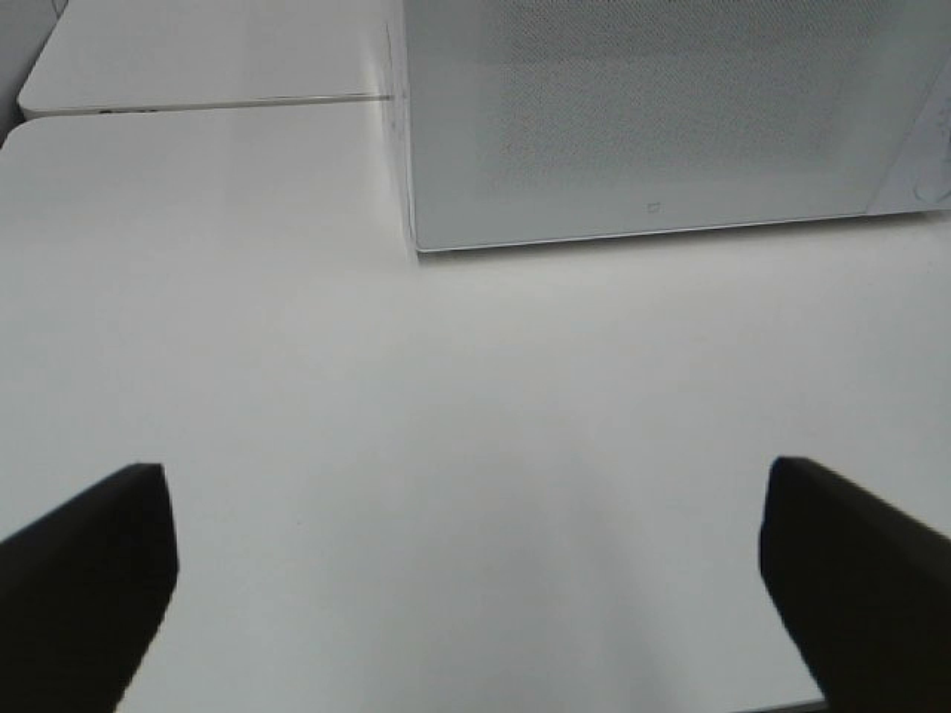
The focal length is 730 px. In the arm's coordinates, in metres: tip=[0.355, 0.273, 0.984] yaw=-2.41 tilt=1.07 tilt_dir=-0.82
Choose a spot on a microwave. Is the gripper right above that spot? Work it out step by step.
Microwave: pixel (556, 119)
Where the gripper would land: below the image
Offset right in the image ≈ 0.049 m
Offset up in the image ≈ 0.330 m
Image right, in the arm's axes = (cos(yaw), sin(yaw)) = (cos(-2.41), sin(-2.41)) = (-0.744, -0.668)
Image up, in the arm's axes = (-sin(yaw), cos(yaw)) = (0.668, -0.744)
Move = offset right × image right + offset up × image up = 0.049 × (-0.744, -0.668) + 0.330 × (0.668, -0.744) = (0.184, -0.278) m
New position = tip + move = (0.355, 0.273) + (0.184, -0.278) = (0.539, -0.005) m
Length of the move = √(0.184² + (-0.278)²) = 0.333 m
Lined up (within 0.02 m)? 0.333 ≥ 0.02, so no
